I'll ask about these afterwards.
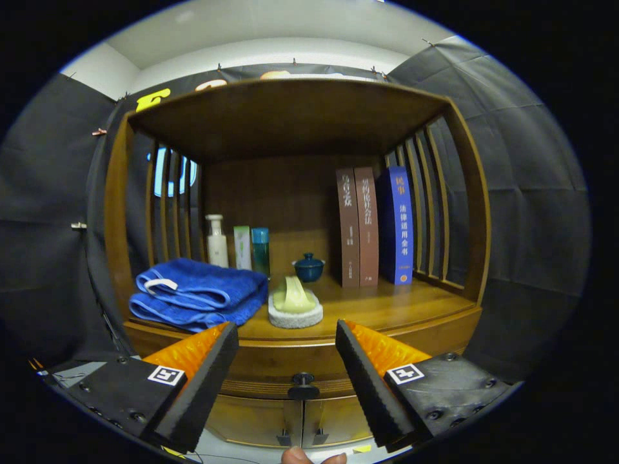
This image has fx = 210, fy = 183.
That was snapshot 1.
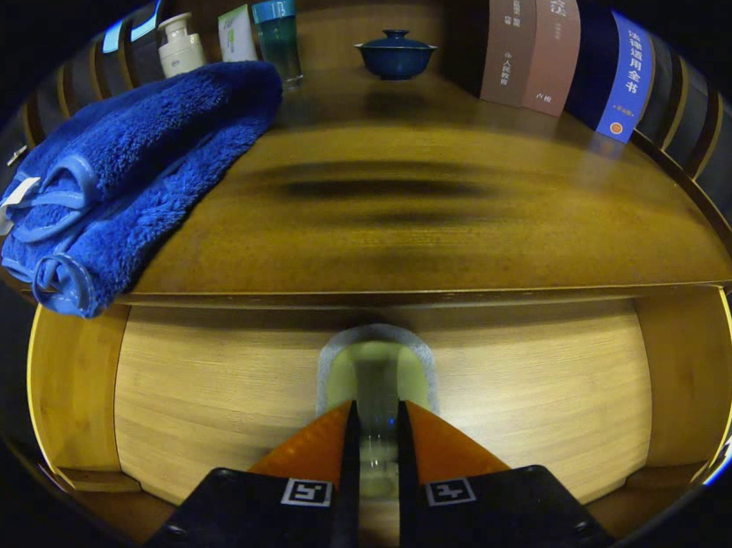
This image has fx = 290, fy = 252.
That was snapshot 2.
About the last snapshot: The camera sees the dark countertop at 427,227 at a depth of 10 cm.
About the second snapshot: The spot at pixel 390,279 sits 9 cm from the camera.
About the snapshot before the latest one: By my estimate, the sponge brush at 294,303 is 25 cm from the camera.
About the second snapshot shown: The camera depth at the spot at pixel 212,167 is 11 cm.
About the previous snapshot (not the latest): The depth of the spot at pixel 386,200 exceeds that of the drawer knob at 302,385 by 24 cm.
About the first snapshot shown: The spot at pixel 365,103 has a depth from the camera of 28 cm.
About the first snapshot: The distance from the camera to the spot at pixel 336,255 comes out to 57 cm.
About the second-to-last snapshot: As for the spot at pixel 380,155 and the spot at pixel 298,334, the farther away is the spot at pixel 380,155.
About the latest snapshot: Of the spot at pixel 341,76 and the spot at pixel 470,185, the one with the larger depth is the spot at pixel 341,76.
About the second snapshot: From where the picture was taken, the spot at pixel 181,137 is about 9 cm away.
